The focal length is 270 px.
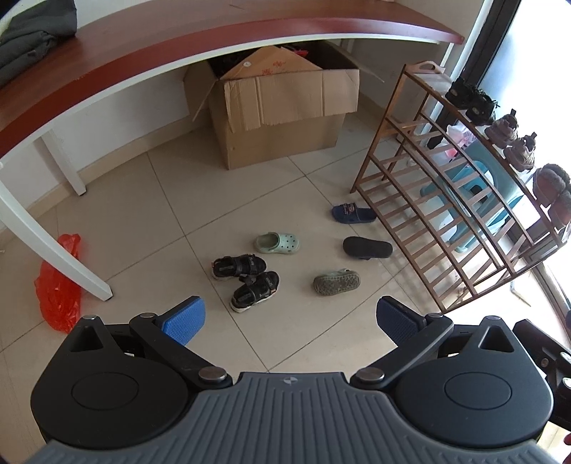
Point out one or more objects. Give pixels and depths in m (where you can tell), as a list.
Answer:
- crinkly red plastic bag (58, 285)
- wooden shoe rack (409, 200): 0.954 m
- flat black slipper (368, 248): 1.052 m
- dark blue slide (353, 213): 1.151 m
- shiny pale floor tiles (171, 213): 1.098 m
- soft mint green clog (277, 243): 1.014 m

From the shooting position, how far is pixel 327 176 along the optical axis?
1296mm

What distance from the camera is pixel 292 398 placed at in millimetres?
53

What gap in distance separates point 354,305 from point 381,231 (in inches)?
14.83

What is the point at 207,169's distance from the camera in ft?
4.057

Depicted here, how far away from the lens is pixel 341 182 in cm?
128.9

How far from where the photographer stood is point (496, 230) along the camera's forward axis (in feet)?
3.777

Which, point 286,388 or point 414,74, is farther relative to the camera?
point 414,74

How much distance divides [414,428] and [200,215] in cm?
115.4

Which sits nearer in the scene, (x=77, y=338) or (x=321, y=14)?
(x=77, y=338)

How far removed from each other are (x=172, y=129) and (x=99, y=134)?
41.6 cm

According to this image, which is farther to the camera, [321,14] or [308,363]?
[308,363]

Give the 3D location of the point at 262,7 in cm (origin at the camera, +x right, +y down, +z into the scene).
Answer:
(-7.7, -58.3, 50.2)

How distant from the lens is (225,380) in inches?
2.38

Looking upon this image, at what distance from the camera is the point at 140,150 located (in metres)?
1.238

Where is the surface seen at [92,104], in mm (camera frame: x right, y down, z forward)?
(-905, -589, 856)

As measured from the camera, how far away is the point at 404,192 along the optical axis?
0.970 m

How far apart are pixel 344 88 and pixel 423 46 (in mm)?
587
